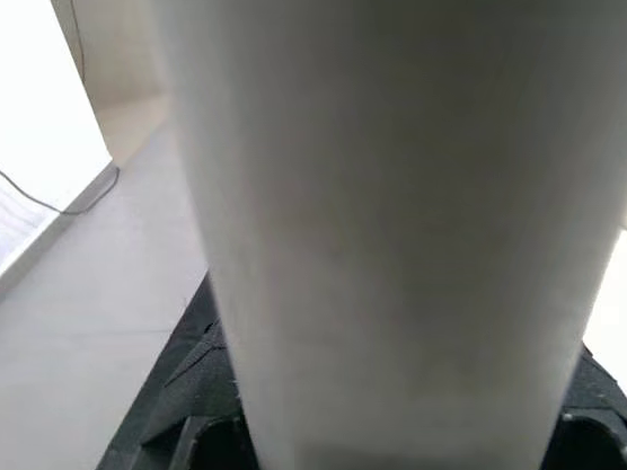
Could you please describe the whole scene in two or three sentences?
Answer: A large, smooth, blurry grey surface that narrows toward the bottom fills most of the view, very close to the camera. Black parts, likely belonging to the gripper, show at the lower left and lower right. Behind them are a pale grey surface, a very bright white area and a thin dark cable on the left, with another bright patch at the right edge.
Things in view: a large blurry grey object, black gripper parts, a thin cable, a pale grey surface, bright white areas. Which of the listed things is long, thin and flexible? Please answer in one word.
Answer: Cable
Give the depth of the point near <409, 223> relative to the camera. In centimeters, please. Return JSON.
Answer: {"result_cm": 4}
